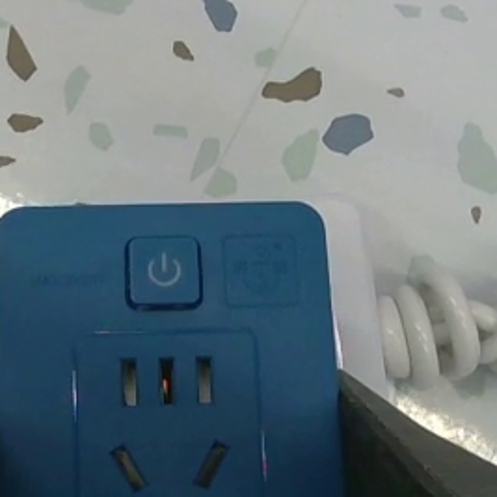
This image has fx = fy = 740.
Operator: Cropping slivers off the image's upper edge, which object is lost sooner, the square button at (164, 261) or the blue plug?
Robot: the square button
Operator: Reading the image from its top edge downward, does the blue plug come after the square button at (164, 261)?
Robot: yes
